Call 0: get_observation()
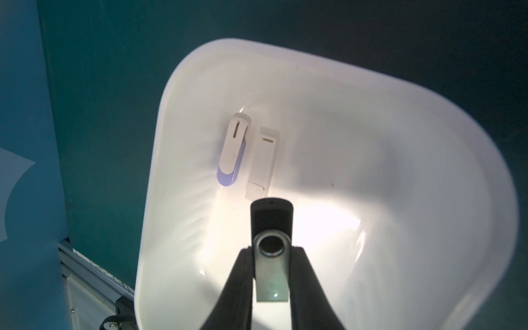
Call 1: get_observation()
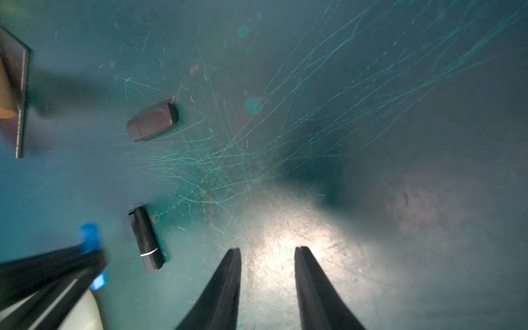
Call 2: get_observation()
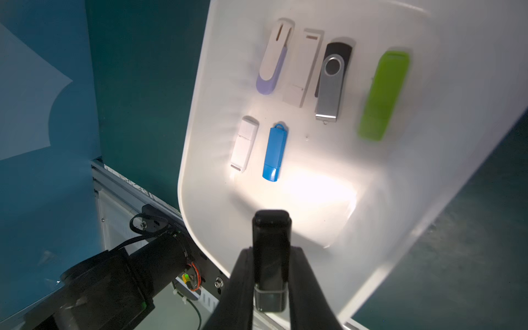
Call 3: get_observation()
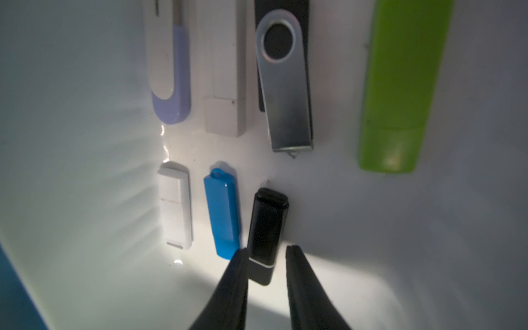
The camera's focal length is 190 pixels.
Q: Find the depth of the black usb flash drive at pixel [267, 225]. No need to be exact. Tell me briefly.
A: Looks like 92 millimetres.
